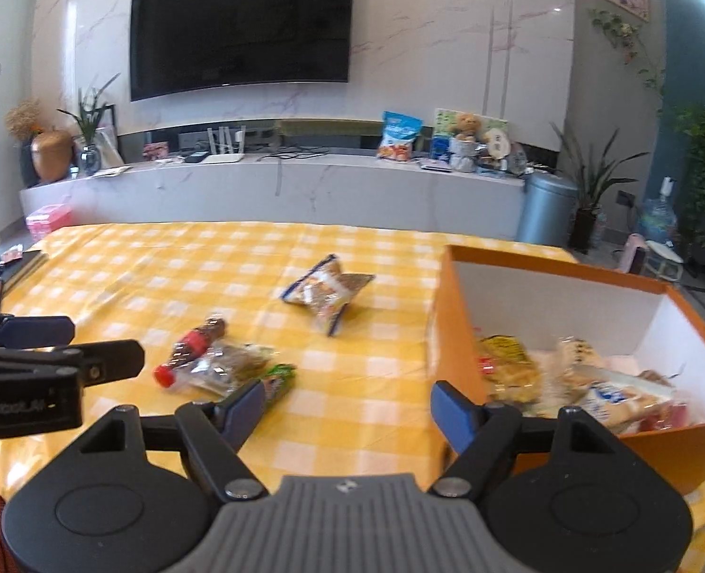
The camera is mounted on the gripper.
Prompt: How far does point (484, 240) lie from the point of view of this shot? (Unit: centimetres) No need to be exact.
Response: Approx. 62cm

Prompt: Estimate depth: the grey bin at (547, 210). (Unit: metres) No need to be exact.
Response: Approx. 1.38m

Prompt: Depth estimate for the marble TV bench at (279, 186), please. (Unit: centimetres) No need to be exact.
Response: Approx. 158cm

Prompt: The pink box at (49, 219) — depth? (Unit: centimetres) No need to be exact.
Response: Approx. 145cm

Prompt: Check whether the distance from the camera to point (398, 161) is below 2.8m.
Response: Yep

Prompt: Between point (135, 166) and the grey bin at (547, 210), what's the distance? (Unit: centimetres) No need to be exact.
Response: Approx. 212cm

